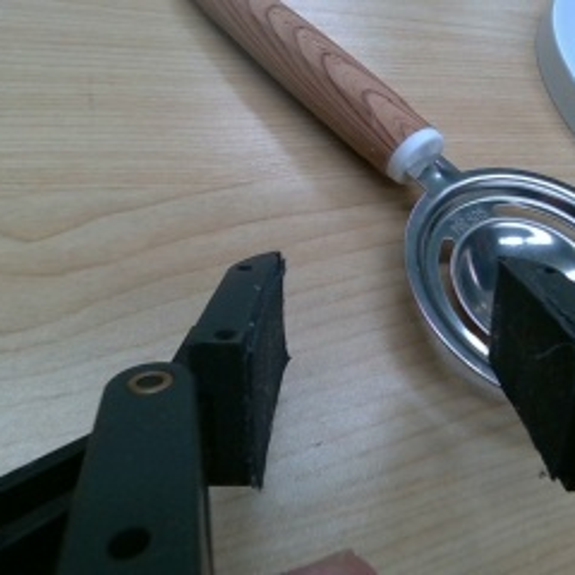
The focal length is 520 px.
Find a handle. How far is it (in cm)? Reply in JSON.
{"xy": [346, 97], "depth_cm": 14.8}
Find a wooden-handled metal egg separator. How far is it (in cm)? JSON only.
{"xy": [492, 214], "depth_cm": 14.1}
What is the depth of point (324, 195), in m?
0.15
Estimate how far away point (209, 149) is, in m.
0.15
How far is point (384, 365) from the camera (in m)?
0.12
